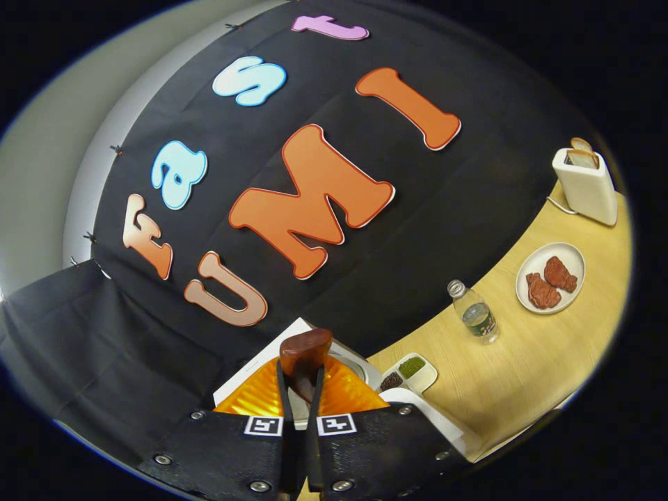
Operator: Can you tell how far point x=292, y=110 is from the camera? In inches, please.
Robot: 18.2
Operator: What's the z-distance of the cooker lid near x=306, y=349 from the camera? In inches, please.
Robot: 4.0
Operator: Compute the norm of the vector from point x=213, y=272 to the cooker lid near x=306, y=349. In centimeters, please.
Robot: 64.5
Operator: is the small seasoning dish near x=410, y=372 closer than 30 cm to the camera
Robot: no
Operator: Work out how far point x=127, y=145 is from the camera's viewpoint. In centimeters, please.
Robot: 49.1
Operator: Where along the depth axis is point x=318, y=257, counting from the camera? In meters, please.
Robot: 0.590
